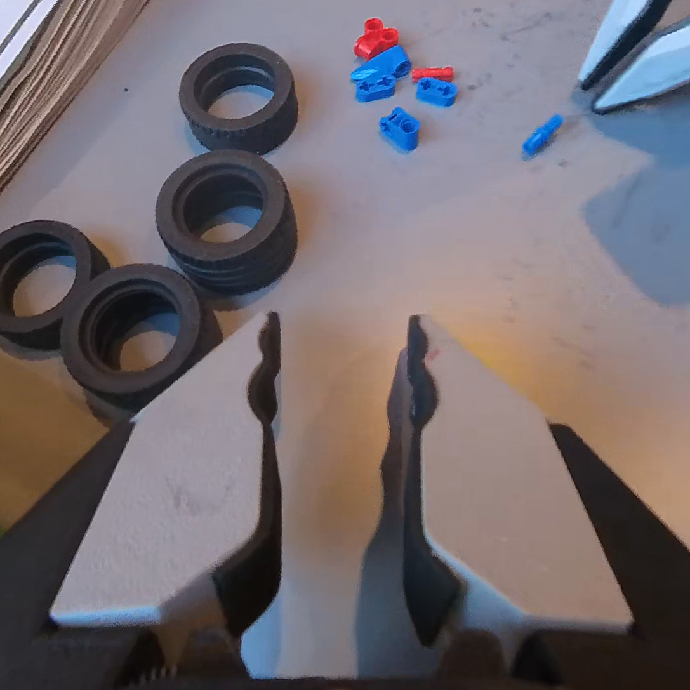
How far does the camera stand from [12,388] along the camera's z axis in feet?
0.55

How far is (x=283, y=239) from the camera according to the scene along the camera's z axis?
0.17 m

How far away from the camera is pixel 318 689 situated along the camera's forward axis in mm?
51

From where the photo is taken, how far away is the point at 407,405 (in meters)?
0.16

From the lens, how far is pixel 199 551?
0.07 meters

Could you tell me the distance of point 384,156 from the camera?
0.19 metres

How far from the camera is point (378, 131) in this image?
19.7 cm

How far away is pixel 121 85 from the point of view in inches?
8.41
